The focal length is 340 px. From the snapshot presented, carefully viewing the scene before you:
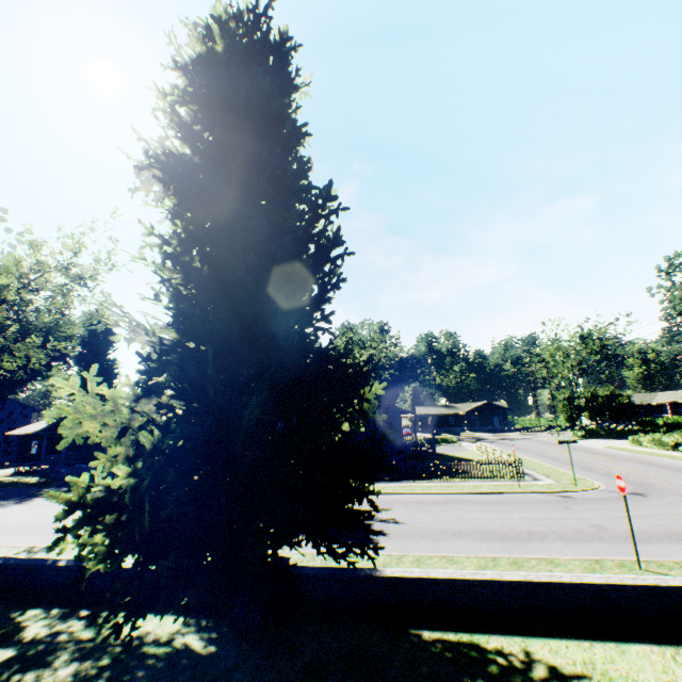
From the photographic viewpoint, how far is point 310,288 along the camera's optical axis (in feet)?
28.6

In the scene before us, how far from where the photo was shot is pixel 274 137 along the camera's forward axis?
27.0ft

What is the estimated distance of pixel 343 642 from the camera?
263 inches

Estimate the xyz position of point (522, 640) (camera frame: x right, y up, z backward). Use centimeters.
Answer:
(344, -568, -646)

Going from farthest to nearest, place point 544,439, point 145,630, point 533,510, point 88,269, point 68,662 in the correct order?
point 544,439 → point 88,269 → point 533,510 → point 145,630 → point 68,662

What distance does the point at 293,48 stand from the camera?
359 inches

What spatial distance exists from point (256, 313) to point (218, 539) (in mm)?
4278

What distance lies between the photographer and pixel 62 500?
5309 mm

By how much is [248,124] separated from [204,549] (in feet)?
30.0

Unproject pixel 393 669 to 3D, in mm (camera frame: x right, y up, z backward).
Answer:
(911, -5679, -5891)

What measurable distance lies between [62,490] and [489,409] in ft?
245

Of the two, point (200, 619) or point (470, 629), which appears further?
point (200, 619)

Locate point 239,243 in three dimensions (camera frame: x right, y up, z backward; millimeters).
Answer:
(-2243, 2149, -7516)

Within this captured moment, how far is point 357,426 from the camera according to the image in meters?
8.69

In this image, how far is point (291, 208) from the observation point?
838 centimetres

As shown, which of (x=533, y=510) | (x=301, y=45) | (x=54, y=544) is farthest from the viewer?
(x=533, y=510)

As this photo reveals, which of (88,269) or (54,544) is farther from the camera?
(88,269)

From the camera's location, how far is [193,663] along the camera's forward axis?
6293 mm

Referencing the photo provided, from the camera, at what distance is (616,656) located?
19.5ft

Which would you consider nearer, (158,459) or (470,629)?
(158,459)

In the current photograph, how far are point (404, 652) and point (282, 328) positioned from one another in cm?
650

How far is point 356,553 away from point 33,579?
913 centimetres

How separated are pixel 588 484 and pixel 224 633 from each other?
1999 cm
